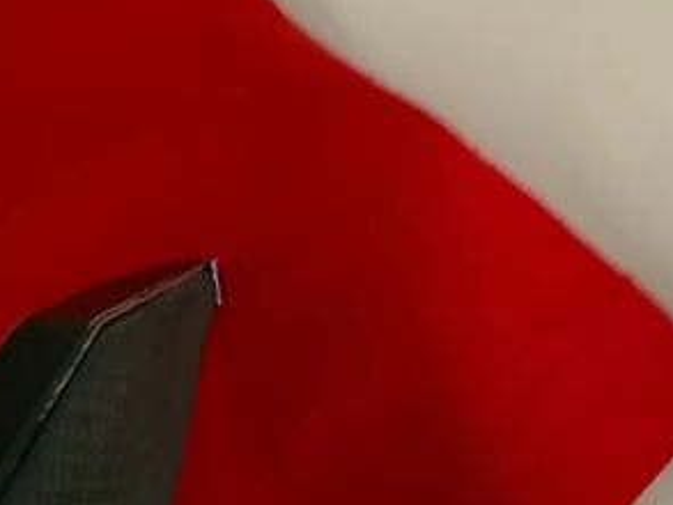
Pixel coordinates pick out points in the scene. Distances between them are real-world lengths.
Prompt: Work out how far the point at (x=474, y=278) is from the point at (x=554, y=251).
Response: 1.2 cm

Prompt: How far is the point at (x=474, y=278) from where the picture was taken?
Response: 11.0 cm

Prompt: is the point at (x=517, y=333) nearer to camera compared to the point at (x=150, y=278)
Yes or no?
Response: no

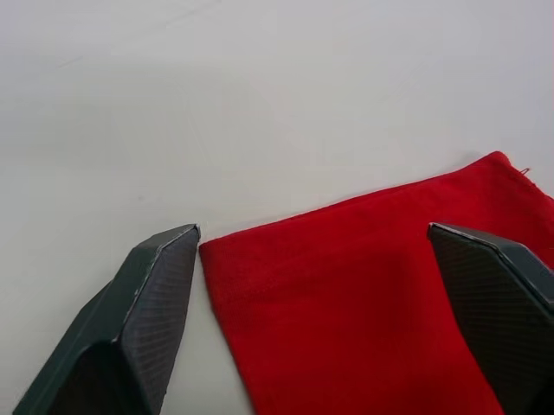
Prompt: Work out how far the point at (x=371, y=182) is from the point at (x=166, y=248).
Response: 7.6 cm

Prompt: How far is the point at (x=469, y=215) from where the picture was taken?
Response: 12.0 cm

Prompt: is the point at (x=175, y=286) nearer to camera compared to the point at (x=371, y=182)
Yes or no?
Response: yes

